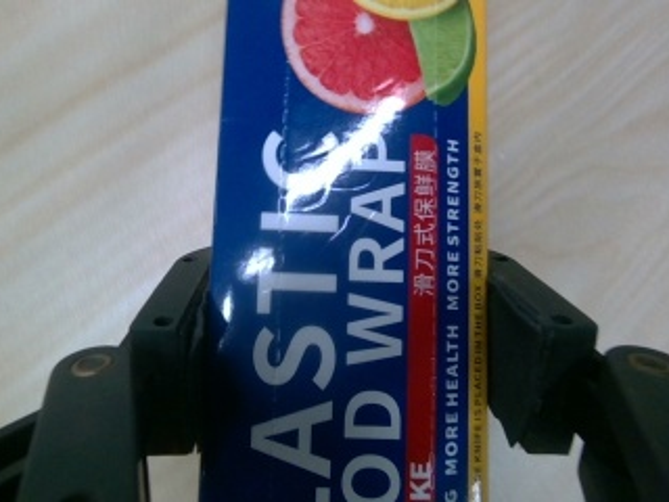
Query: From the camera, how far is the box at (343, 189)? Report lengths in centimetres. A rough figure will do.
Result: 9 cm or so.
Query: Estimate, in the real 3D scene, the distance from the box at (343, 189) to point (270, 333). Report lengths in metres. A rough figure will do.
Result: Around 0.03 m.
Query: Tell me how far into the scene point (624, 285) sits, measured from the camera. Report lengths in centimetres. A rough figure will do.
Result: Roughly 15 cm.
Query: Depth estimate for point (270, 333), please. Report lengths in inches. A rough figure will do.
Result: The camera is 3 in from point (270, 333).
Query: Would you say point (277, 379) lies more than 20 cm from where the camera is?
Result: No
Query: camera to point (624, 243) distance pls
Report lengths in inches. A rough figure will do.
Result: 6 in or so.
